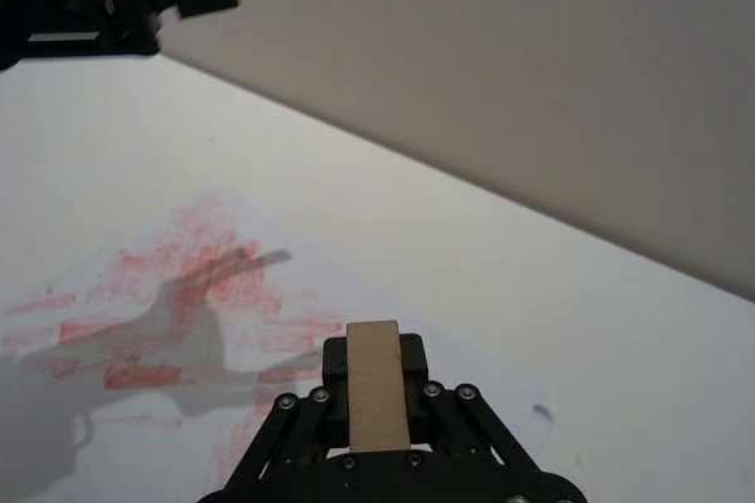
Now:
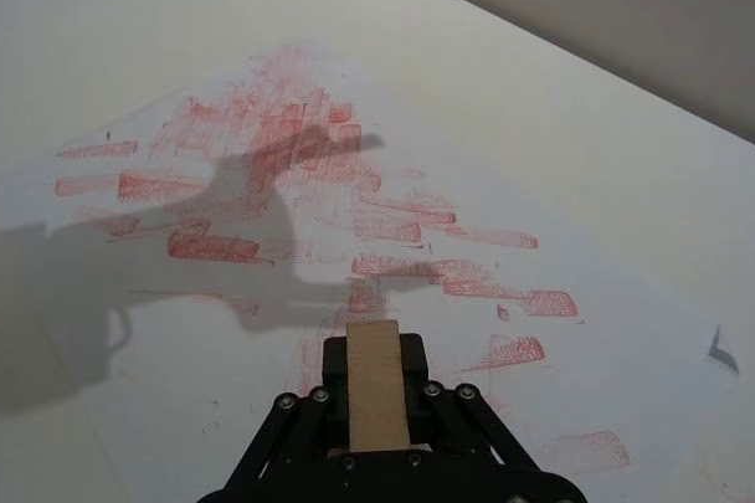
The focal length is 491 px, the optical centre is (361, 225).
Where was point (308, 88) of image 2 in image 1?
[220, 232]
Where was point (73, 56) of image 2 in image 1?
[17, 223]
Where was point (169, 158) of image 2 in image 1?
[104, 304]
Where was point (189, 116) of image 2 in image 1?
[120, 266]
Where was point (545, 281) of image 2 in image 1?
hidden
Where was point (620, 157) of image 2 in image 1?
[462, 261]
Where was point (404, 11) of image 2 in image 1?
[296, 161]
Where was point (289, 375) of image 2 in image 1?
[210, 476]
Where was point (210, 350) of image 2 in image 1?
[142, 466]
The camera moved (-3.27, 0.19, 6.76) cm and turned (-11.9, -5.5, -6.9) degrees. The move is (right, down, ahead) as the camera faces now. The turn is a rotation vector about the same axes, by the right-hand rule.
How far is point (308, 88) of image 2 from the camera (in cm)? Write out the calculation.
In image 1: (220, 232)
Lens distortion: small
Without the rotation = (220, 232) rotated by (11.9, 5.5, 6.9) degrees = (274, 116)
Disparity in x = 274 − 308 = -34 px
Pixels from centre = 274 − 361 = -87 px
Depth = (focal length × move right − pixels from centre × move ahead) ÷ disparity = (491 × (-3.27) − (-87) × 6.76) ÷ (-34) = (-1605.57 − (-588.12)) ÷ (-34) = -1017.45 ÷ (-34) = 29.9 cm
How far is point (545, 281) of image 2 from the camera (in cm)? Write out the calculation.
In image 1: hidden, so can't triangulate
Estimated depth ≈ 21.0 cm
